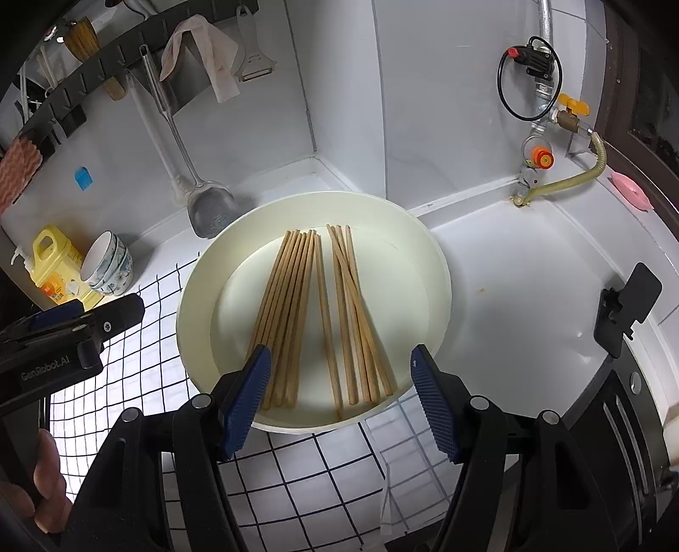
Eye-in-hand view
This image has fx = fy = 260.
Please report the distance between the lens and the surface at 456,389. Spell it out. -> eight centimetres
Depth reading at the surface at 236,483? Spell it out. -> twenty-one centimetres
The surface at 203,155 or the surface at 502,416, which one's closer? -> the surface at 502,416
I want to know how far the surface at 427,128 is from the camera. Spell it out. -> twenty-six centimetres
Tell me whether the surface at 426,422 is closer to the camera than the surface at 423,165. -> yep
